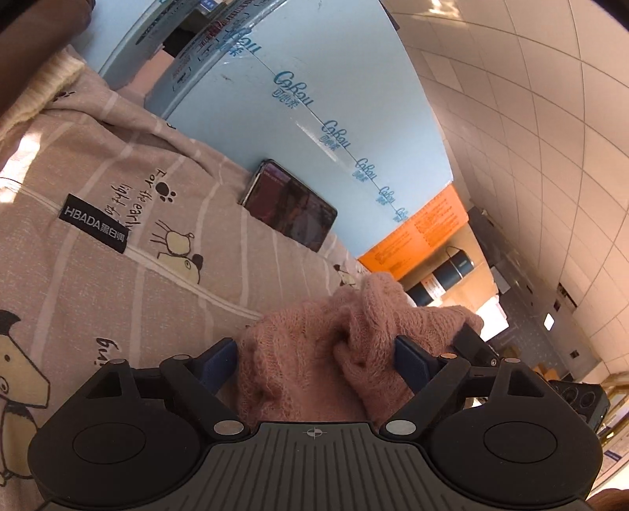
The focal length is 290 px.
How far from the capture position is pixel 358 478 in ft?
0.150

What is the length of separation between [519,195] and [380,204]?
4.378m

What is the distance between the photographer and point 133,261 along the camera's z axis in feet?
0.473

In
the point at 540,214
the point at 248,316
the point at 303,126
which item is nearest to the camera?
the point at 248,316

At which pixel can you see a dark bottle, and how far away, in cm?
(444, 281), 72.0 cm

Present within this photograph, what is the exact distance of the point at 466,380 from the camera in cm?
8.0

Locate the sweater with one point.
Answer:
(315, 354)

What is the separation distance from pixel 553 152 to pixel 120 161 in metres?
3.379

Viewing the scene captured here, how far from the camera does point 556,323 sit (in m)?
4.483

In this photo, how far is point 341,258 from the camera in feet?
1.589

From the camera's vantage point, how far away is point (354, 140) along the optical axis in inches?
13.73

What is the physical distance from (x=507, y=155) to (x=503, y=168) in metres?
0.446

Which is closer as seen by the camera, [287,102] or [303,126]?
[287,102]

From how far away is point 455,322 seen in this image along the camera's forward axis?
174mm

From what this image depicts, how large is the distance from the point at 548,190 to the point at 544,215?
2.139ft

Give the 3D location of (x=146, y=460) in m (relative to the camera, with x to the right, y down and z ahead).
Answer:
(-0.036, 0.041, 0.045)

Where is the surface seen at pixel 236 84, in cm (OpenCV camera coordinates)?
(-7.5, -17.6, 22.9)

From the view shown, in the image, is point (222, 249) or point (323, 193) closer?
point (222, 249)

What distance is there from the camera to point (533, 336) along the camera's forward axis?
501.4 cm
